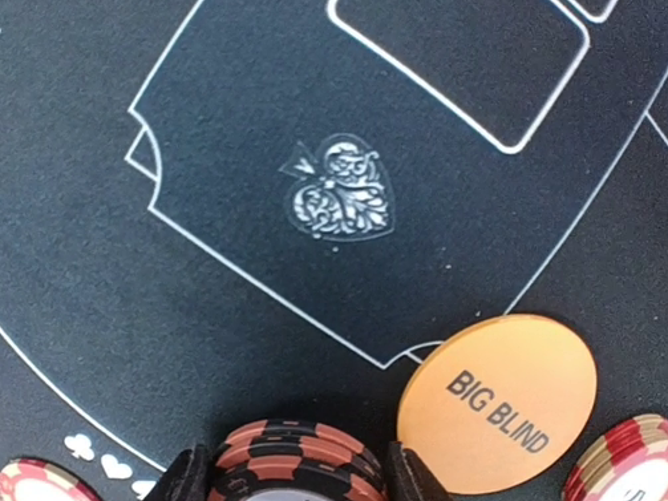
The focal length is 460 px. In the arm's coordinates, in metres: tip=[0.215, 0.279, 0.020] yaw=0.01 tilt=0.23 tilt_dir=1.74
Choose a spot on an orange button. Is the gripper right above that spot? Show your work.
Orange button: at (498, 404)
Going straight down, the gripper lands at: (297, 470)
Error right in the picture ≈ 0.045 m
Error up in the picture ≈ 0.016 m
Picture right, in the arm's axes = (cos(yaw), sin(yaw)) = (cos(0.01), sin(0.01)) = (1.000, 0.010)
Picture up, in the arm's axes = (-sin(yaw), cos(yaw)) = (-0.010, 1.000)
Move = error right * picture right + error up * picture up = 0.045 * (1.000, 0.010) + 0.016 * (-0.010, 1.000) = (0.045, 0.016) m
Target = tip + move = (0.215, 0.279) + (0.045, 0.016) = (0.260, 0.295) m
Distance to move = sqrt(0.045^2 + 0.016^2) = 0.048 m
Lined up (within 0.02 m)? 0.048 >= 0.02, so no
